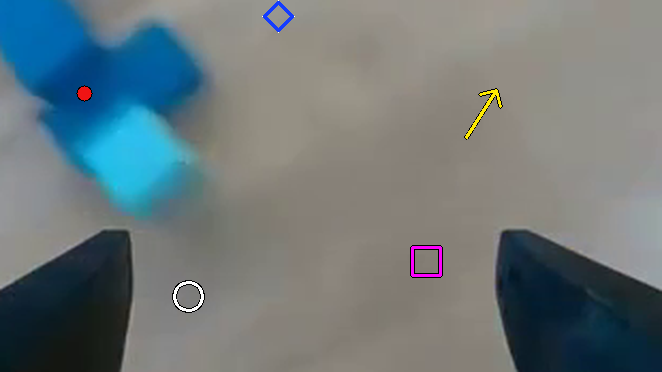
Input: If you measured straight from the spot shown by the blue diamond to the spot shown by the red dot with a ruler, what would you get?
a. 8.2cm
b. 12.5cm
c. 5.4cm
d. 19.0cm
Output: a. 8.2cm
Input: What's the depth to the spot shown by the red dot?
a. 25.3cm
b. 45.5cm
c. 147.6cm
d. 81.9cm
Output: a. 25.3cm
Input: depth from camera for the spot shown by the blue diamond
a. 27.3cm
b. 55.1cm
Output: a. 27.3cm
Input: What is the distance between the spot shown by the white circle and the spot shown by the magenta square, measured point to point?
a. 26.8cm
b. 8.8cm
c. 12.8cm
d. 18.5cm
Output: b. 8.8cm
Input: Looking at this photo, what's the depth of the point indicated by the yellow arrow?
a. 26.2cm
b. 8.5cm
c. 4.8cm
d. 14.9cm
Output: a. 26.2cm
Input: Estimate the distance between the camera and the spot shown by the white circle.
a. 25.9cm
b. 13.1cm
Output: a. 25.9cm
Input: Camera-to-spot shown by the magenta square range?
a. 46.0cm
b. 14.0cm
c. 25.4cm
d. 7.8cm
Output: c. 25.4cm
